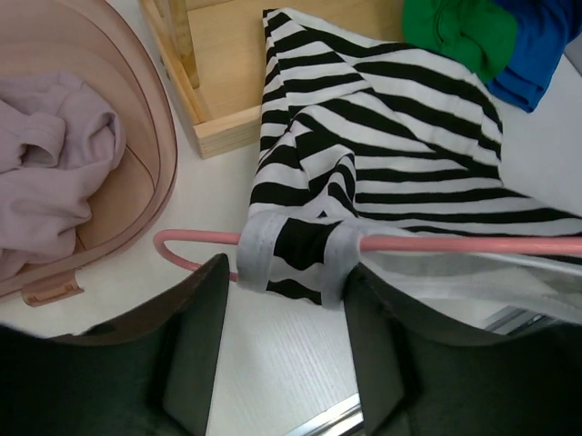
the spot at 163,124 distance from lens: 12.7 in.
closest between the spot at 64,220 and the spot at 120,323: The spot at 120,323.
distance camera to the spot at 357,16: 20.6 in.
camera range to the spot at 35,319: 13.6 in.
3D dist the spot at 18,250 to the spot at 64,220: 1.8 in.
